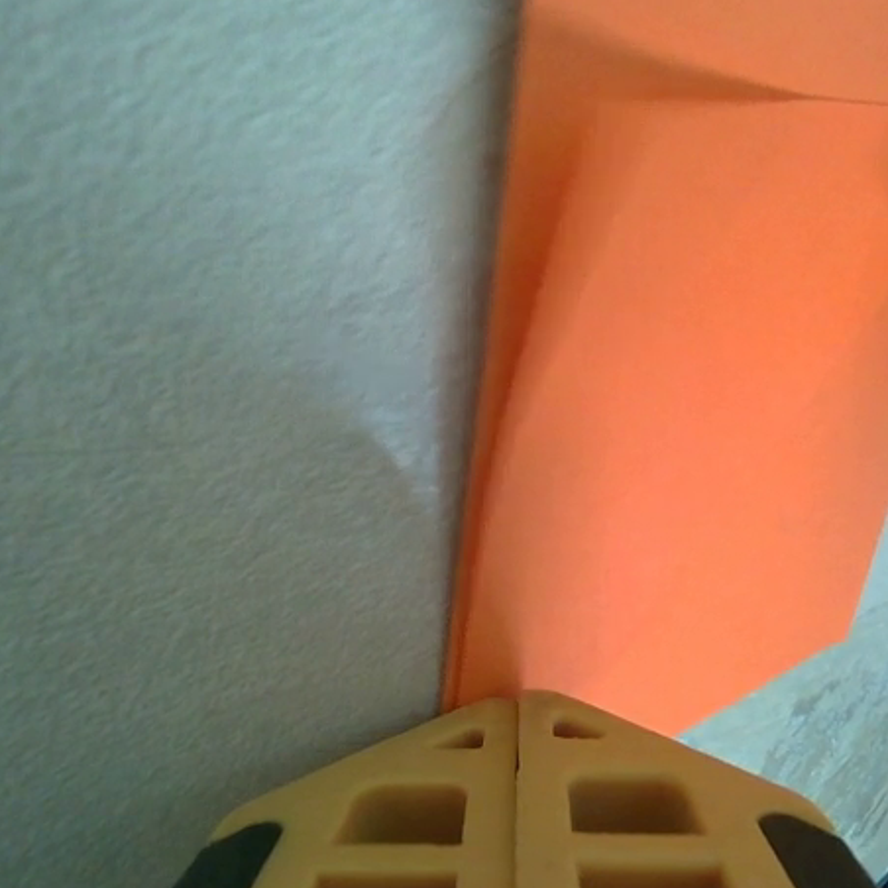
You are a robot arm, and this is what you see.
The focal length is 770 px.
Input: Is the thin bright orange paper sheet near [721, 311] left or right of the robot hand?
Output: right
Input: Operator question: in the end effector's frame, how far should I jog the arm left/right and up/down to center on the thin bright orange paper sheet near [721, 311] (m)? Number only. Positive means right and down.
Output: 0.024, -0.047
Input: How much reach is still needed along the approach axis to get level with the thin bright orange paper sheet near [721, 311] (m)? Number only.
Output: 0.018
